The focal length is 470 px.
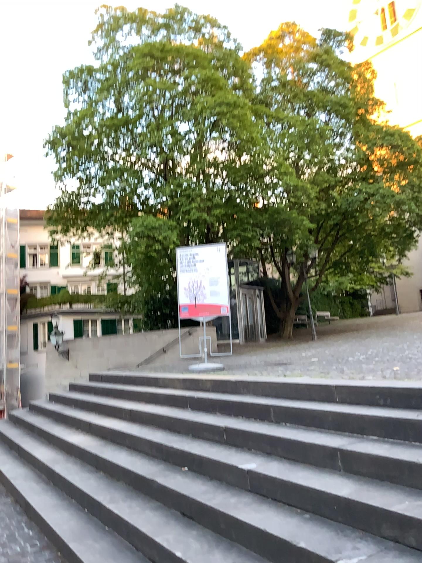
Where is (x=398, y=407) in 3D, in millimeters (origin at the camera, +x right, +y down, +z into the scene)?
(1306, 913, 3248)

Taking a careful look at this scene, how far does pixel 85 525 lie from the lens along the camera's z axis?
138 inches

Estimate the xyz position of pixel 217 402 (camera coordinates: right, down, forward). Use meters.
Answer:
(0.08, 1.27, 4.68)

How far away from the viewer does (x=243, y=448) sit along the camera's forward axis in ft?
11.9

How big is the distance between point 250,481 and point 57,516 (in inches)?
68.1

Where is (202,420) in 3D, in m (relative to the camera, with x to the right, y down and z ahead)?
(-0.07, 1.35, 4.36)

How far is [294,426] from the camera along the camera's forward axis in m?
3.48

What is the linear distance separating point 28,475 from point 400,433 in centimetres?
376

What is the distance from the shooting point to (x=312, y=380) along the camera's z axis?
13.6 feet

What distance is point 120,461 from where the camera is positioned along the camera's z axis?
13.6 feet

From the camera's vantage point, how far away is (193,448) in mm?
3789

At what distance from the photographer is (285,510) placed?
2.65m

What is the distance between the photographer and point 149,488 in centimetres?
360

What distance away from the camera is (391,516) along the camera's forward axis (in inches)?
86.6
